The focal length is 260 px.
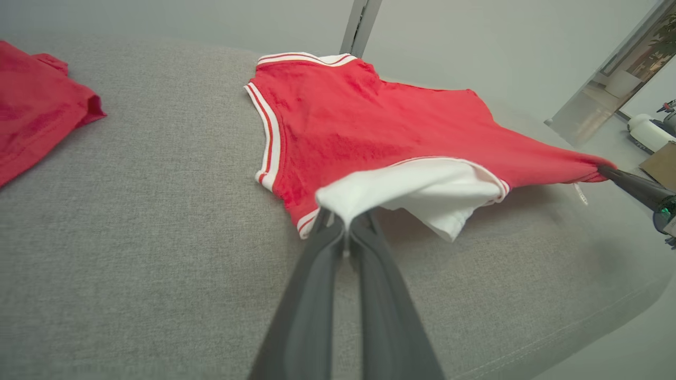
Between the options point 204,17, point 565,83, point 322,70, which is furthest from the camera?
point 565,83

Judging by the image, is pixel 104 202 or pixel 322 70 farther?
pixel 322 70

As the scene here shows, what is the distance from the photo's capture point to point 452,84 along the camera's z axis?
92.8 cm

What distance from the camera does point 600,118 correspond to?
2897 millimetres

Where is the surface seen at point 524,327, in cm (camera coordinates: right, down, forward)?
(17.6, 13.7, 23.4)

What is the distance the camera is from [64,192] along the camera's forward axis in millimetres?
171

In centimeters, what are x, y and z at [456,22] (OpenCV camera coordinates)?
(36.4, -48.9, 77.3)

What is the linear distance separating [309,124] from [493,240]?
0.752 feet

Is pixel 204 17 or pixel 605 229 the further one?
pixel 204 17

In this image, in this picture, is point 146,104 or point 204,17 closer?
point 146,104

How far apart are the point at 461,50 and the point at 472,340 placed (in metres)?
0.901

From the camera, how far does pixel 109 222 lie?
0.169 metres

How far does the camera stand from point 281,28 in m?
0.696

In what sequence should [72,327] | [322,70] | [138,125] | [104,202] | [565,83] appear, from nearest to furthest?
[72,327], [104,202], [138,125], [322,70], [565,83]

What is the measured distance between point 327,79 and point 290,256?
0.794 ft

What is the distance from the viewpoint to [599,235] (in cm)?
34.9

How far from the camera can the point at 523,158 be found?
0.306 metres

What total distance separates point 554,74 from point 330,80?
110.4 cm

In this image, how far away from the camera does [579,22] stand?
0.833 metres

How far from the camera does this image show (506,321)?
0.750 feet

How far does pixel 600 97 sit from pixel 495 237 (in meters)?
4.834

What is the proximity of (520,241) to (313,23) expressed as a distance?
0.710m

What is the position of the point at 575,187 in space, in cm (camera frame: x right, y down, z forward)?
(38.9, 0.9, 40.7)
